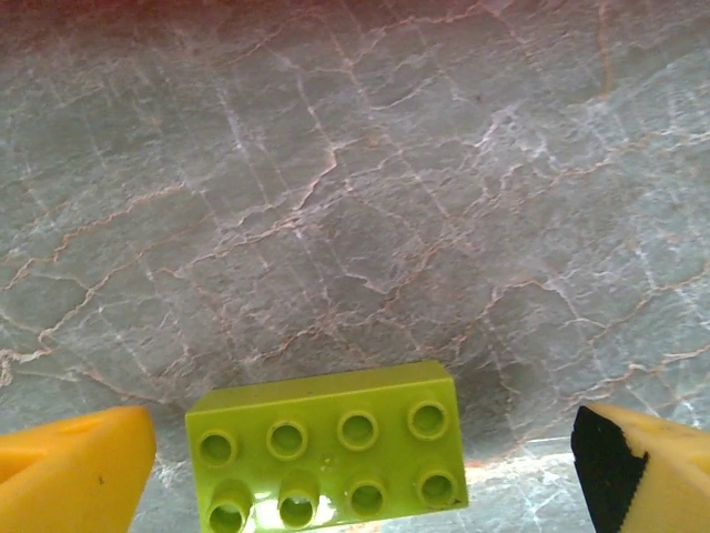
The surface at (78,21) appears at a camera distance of 11.8 cm.
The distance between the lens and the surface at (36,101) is 11.8 cm.
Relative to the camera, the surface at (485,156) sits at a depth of 12.0 cm.
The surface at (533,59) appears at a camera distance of 12.0 cm.
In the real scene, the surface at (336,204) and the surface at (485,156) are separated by 4.3 cm, point to point.
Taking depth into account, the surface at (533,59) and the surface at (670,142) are 4.5 cm apart.
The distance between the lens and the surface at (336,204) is 11.9 cm.
